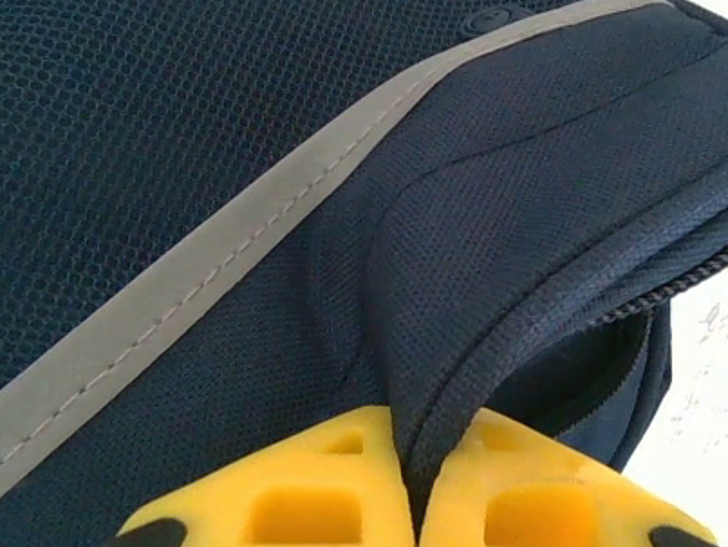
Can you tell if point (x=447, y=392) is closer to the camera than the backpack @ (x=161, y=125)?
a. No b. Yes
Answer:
b.
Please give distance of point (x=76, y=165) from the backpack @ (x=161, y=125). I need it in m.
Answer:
0.016 m
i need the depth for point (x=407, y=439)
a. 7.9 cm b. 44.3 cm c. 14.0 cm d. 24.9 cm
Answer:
a.
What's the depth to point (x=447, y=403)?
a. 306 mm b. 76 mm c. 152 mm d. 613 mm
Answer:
b.
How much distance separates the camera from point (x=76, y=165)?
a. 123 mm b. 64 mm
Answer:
a.
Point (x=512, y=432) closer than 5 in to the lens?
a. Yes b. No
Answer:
a.
